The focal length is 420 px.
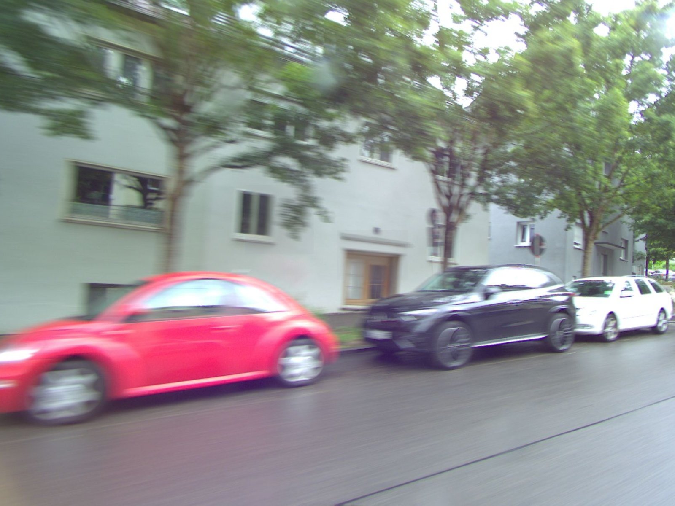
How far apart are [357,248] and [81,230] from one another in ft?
25.5

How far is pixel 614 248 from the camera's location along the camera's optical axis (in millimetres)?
23796

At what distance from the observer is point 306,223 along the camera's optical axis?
1255cm

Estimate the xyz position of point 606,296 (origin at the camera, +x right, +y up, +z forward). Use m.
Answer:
(6.20, -0.96, 9.31)

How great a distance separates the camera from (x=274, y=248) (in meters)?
12.1

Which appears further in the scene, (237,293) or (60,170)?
(60,170)

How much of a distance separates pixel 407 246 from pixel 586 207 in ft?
21.0

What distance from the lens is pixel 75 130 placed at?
8448 mm

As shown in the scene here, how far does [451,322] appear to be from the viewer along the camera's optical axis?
647 centimetres

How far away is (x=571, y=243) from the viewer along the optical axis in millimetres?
19749

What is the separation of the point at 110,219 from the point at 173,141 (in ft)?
13.9

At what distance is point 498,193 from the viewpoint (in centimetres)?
1193

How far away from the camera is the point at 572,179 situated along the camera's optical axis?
11.2 meters

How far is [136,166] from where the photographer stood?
34.1 feet

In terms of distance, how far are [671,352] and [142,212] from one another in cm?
1168

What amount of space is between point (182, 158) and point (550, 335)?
7.32 m

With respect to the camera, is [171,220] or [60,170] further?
[60,170]

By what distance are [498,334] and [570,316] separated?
6.67 ft

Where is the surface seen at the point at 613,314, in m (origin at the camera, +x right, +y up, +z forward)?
(6.33, -1.35, 9.27)

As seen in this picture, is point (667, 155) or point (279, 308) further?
point (667, 155)

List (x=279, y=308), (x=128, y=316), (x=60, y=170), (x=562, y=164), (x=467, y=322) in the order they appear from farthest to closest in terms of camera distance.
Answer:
(x=562, y=164) > (x=60, y=170) > (x=467, y=322) > (x=279, y=308) > (x=128, y=316)

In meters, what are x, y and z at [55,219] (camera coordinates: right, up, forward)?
(-6.31, 0.72, 9.59)

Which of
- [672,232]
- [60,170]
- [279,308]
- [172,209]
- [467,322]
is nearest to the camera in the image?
[279,308]
